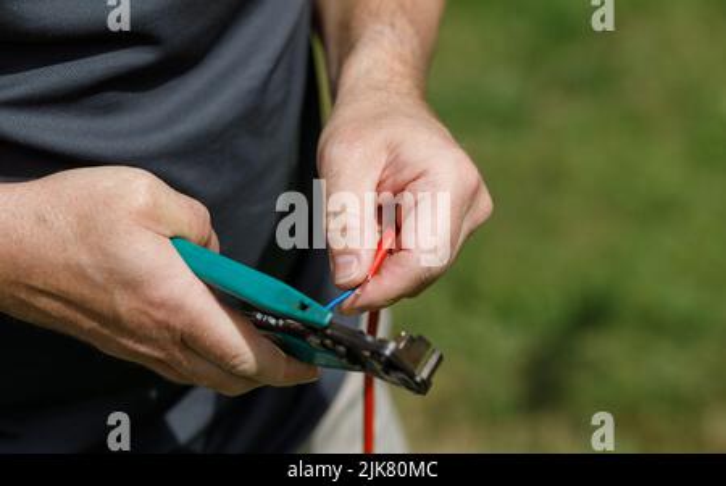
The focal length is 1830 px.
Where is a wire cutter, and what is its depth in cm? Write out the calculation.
Location: (313, 325)
Opposite edges: (171, 241), (429, 383)
Apparent span = √((429 - 171)² + (383 - 241)²) = 294 px
True span ≈ 14.5 cm
Depth = focal length · true span / apparent span = 1830 · 14.5 / 294 = 90.3 cm
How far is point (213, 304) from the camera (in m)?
0.916
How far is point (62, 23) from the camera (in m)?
0.947
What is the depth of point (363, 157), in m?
0.973
